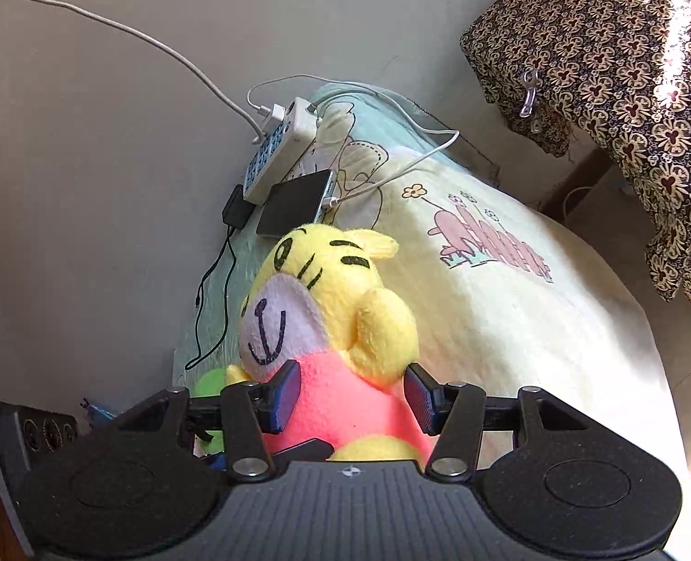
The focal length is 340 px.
[request] Looking at this photo, what's the depth of the bed at 510,308? Say it as you would aloud. It may not be in the frame, in which case answer null.
[reply] sixteen centimetres
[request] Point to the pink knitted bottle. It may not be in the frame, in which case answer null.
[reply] null
[request] I want to know how far point 355,291 is from the camera. Say it as you would aloud.
[reply] sixteen centimetres
